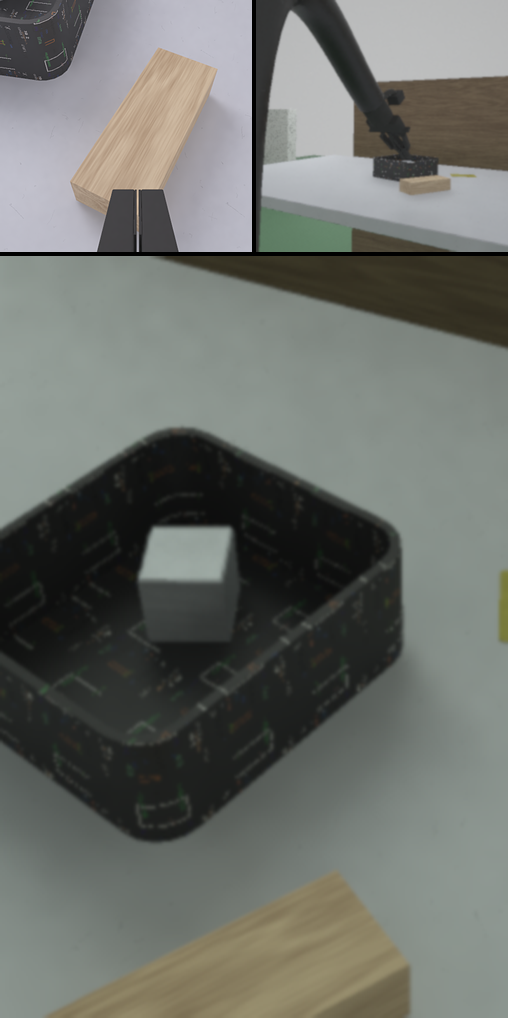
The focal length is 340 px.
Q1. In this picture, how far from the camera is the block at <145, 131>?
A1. 23.7 centimeters.

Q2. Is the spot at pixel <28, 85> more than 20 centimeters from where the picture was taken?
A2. Yes.

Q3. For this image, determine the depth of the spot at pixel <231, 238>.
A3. 22.8 centimeters.

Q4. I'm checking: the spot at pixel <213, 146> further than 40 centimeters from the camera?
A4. No.

